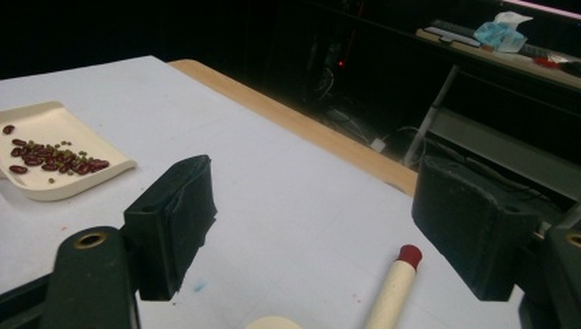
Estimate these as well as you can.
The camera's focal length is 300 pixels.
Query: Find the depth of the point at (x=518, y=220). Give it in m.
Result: about 0.066 m
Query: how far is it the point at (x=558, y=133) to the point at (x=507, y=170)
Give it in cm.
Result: about 39.0 cm
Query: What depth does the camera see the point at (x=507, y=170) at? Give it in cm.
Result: about 168.1 cm
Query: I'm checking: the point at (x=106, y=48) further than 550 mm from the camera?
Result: yes
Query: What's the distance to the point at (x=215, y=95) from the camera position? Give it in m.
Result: about 0.530 m
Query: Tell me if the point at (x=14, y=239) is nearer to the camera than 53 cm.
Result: yes
